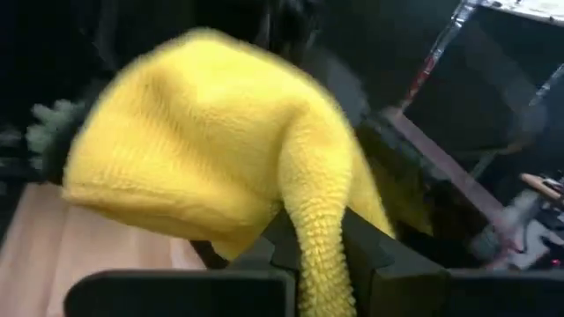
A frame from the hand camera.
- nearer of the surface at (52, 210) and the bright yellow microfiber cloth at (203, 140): the bright yellow microfiber cloth at (203, 140)
